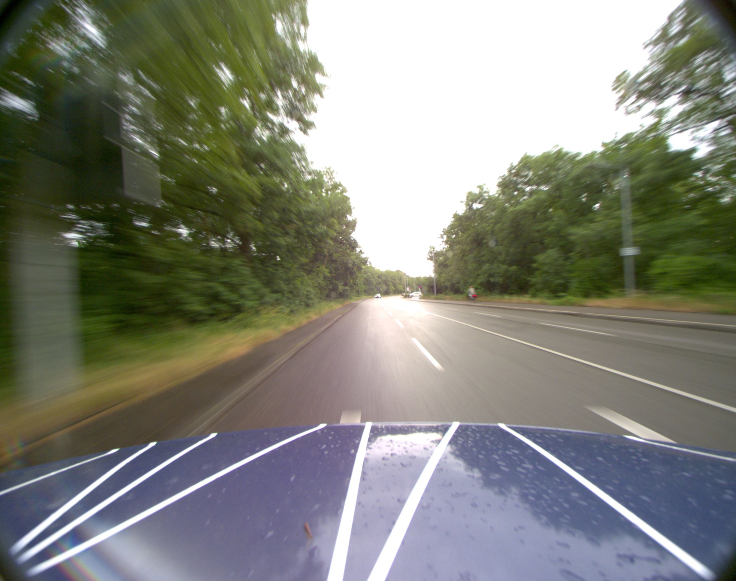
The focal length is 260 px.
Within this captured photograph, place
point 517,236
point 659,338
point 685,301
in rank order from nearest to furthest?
point 659,338 < point 685,301 < point 517,236

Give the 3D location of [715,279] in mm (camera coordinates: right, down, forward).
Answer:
(16074, -626, 12018)

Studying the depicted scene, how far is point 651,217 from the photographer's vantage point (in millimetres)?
16979

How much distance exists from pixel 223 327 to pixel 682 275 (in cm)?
2031

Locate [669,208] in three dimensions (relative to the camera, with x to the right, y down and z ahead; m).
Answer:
(18.84, -5.29, 16.21)

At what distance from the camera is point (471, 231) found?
3942cm

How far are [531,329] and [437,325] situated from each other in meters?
3.70

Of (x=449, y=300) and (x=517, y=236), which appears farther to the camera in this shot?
(x=449, y=300)

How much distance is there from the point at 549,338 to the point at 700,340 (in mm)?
3737

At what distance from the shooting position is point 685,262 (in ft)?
40.6

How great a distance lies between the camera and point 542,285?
2457 centimetres

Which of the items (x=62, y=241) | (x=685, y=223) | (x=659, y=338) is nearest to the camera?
(x=659, y=338)

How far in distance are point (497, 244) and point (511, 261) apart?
421 cm

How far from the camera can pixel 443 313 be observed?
18.7 m

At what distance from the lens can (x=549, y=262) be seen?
20129 mm

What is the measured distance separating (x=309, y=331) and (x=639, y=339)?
35.4ft

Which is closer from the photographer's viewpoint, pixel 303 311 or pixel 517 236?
pixel 303 311

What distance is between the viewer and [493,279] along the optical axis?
2755 centimetres

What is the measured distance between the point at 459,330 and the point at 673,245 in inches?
621

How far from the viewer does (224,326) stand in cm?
912

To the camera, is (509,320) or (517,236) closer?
(509,320)

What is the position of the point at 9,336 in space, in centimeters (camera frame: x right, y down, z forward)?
(-537, 64, 386)

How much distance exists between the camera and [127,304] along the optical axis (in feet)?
21.9
